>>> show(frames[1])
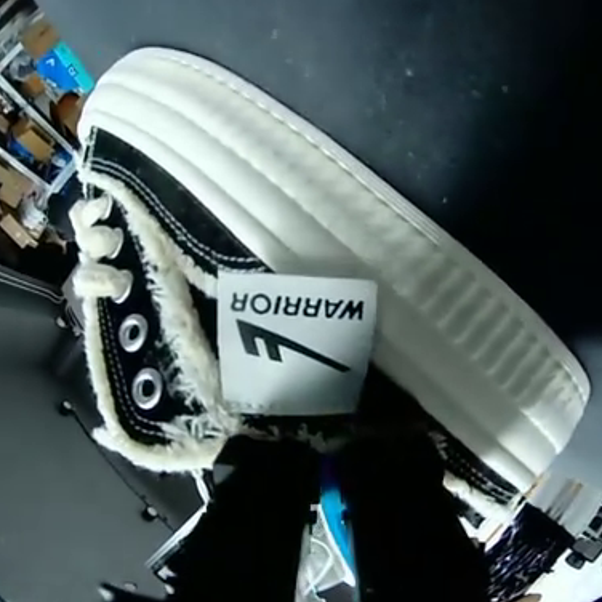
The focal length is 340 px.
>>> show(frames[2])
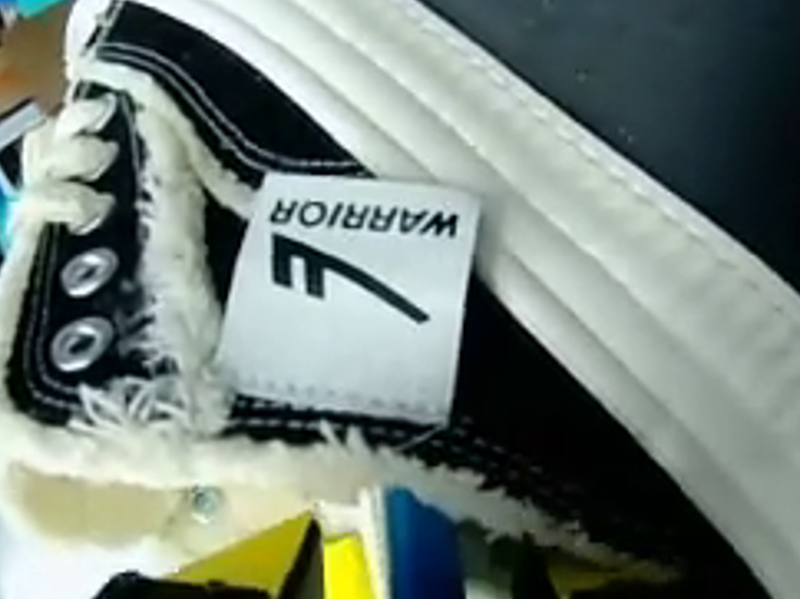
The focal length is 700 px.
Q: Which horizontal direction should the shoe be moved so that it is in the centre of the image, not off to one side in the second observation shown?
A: left
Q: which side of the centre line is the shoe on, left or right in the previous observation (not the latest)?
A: left
